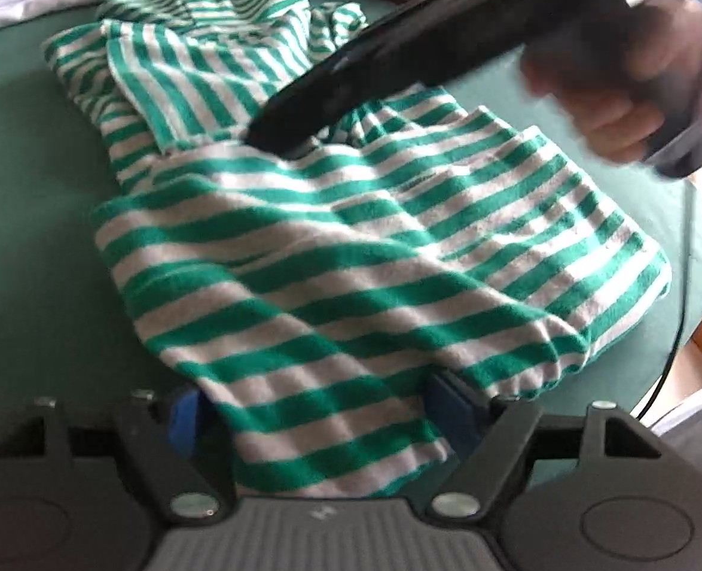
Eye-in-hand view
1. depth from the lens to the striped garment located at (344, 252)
Estimated at 0.173 m.
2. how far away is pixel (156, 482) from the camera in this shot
It's 0.066 m away.
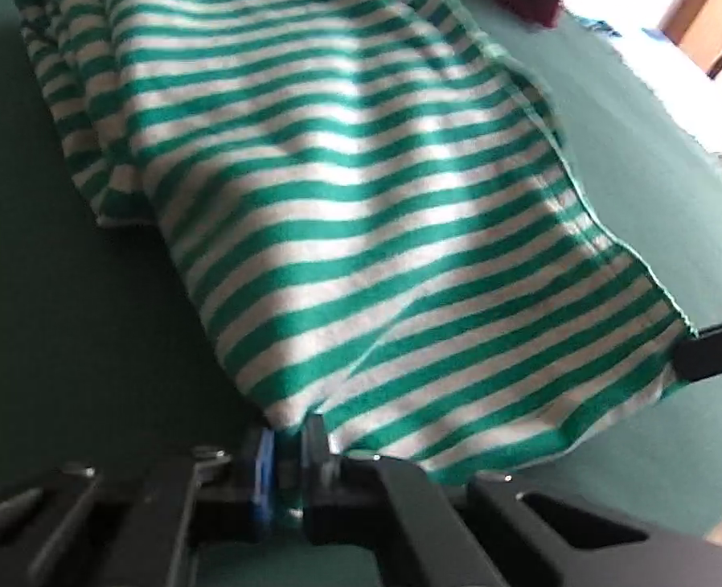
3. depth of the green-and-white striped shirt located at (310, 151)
Estimated at 0.186 m.
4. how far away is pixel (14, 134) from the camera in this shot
It's 0.220 m away.
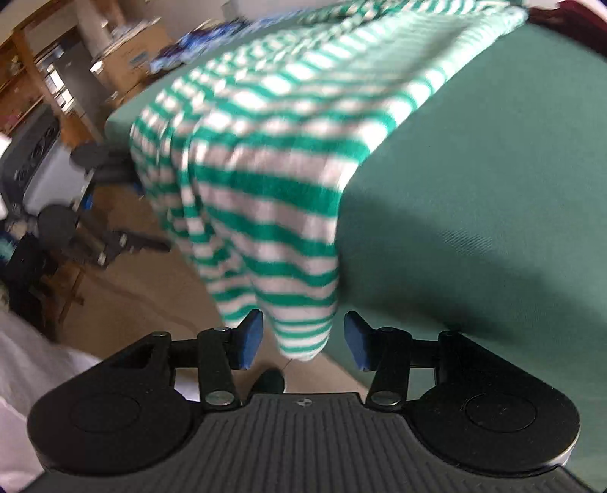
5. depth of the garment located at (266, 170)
Estimated at 0.091 m.
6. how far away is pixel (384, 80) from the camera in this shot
It's 0.106 m away.
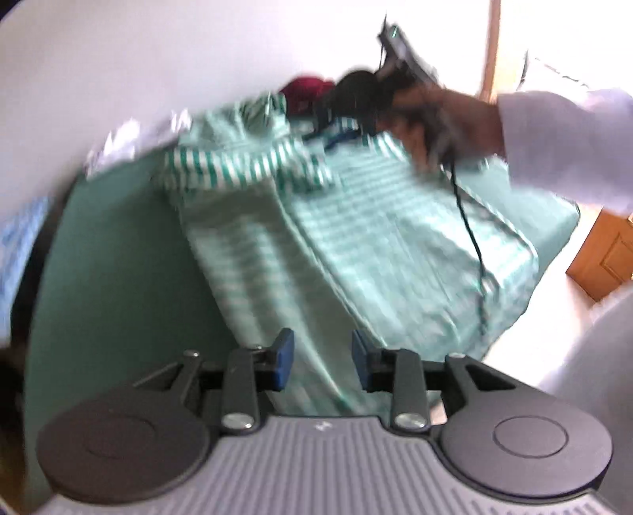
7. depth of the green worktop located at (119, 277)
Estimated at 0.271 m.
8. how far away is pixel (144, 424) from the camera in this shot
It's 0.052 m away.
